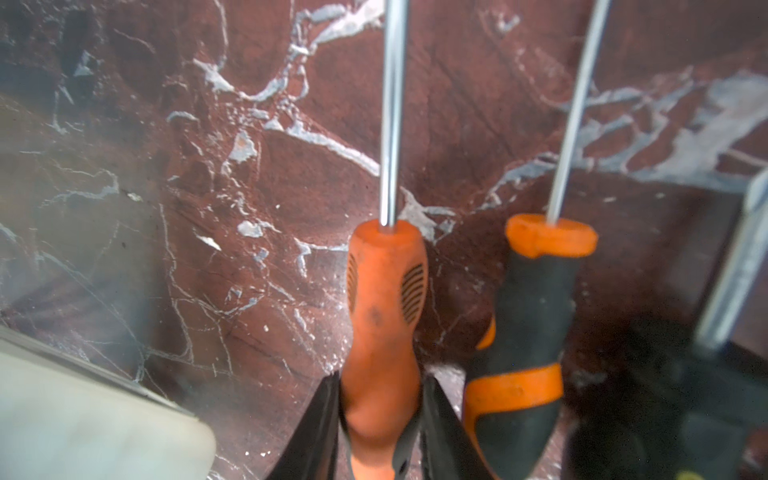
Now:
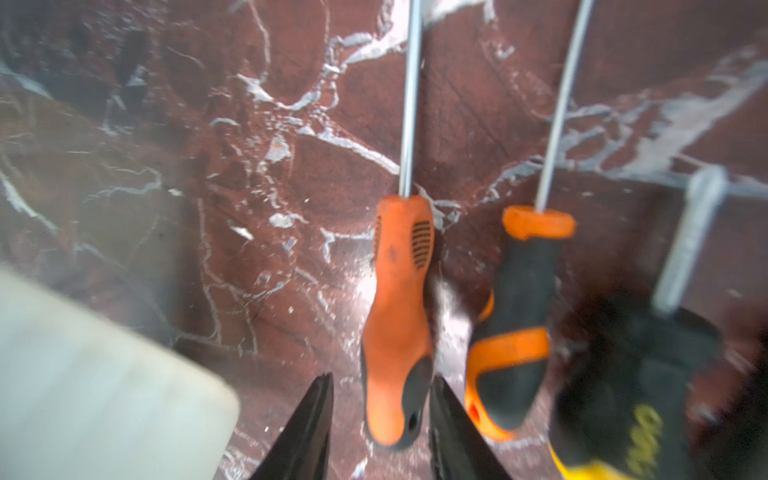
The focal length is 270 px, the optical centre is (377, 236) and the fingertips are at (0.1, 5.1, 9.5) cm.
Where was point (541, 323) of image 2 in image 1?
[554, 360]
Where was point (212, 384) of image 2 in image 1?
[183, 425]
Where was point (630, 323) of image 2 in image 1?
[666, 365]
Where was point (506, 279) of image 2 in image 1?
[510, 304]
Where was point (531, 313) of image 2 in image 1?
[541, 347]
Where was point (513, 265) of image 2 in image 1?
[519, 288]
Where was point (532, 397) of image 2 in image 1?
[543, 446]
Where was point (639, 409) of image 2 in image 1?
[681, 475]
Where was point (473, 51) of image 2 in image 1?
[469, 23]
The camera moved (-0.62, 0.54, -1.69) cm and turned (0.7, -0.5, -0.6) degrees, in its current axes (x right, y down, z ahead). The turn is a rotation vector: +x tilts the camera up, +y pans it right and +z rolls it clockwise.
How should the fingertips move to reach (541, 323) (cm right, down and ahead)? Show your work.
Match in image 1: (554, 360)
Lens distortion: small
With the camera's turn undone = (554, 360) rotated by (-0.7, 0.5, 0.6) degrees = (557, 367)
Disparity in y = 367 - 323 = 44 px
Pixels from centre = 367 - 236 = 131 px
Depth = (focal length * move down - pixels from centre * move ahead) / disparity = (270 * 0.54 - 131 * (-1.69)) / 44 = (145.8 - (-221.39)) / 44 = 367.19 / 44 = 8.3 cm
Right of the camera: about 5.1 cm
Down from the camera: about 2.5 cm
From the fingertips = (right, down, depth) - fingertips = (5.1, 2.5, 8.3) - (0.1, 5.1, 9.5) = (5.0, -2.6, -1.2) cm
Between the fingers? no
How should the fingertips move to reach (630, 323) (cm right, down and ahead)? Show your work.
Match in image 1: (666, 365)
Lens distortion: small
With the camera's turn undone = (666, 365) rotated by (-0.7, 0.5, 0.6) degrees = (671, 373)
Disparity in y = 373 - 323 = 50 px
Pixels from centre = 373 - 236 = 137 px
Depth = (focal length * move down - pixels from centre * move ahead) / disparity = (270 * 0.54 - 137 * (-1.69)) / 50 = (145.8 - (-231.53)) / 50 = 377.33 / 50 = 7.5 cm
Right of the camera = (x - centre x) * depth / focal length = (630 - 377) * 7.5 / 270 = 7.0 cm
Down from the camera = (y - centre y) * depth / focal length = (323 - 236) * 7.5 / 270 = 2.4 cm
From the fingertips = (right, down, depth) - fingertips = (7.0, 2.4, 7.5) - (0.1, 5.1, 9.5) = (6.9, -2.7, -2.0) cm
Between the fingers? no
